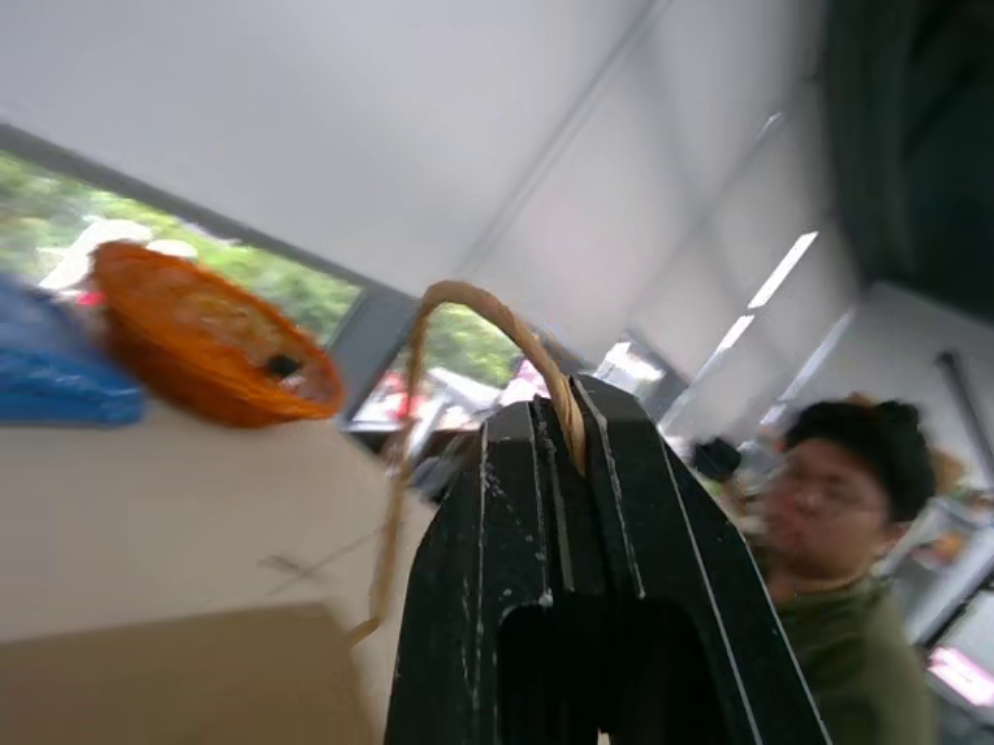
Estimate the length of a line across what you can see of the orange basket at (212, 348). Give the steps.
Real span ~ 22.9 cm
Edge pixels: (98, 285), (332, 414)
Span in the image = sqrt((332 - 98)**2 + (414 - 285)**2) = 267 px
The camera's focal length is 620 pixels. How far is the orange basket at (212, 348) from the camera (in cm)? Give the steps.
Distance = focal length * real span / span in the image = 620 * 22.9 / 267 = 53.2 cm
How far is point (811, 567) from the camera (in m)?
0.830
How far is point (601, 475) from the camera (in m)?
0.067
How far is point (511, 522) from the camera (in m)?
0.063
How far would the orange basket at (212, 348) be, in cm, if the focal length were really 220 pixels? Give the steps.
Distance = focal length * real span / span in the image = 220 * 22.9 / 267 = 18.9 cm
